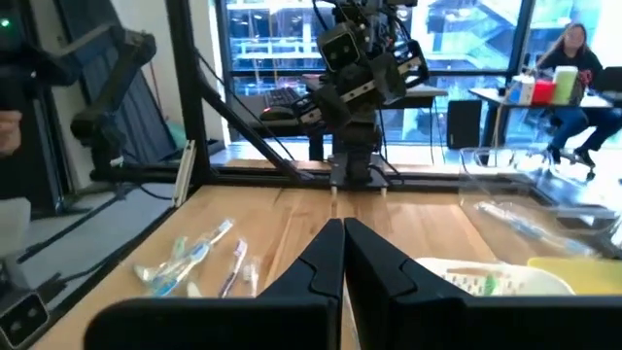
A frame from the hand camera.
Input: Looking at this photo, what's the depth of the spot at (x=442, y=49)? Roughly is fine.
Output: 3.4 m.
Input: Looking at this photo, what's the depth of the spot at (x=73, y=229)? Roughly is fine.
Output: 2.1 m.
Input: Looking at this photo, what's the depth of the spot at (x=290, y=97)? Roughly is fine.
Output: 1.3 m.
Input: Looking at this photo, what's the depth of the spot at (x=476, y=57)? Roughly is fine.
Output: 3.4 m.
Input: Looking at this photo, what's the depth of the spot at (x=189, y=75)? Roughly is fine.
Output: 0.6 m.
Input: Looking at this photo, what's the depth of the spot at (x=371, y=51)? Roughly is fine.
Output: 0.4 m.
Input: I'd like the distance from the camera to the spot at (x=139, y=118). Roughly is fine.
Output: 2.9 m.
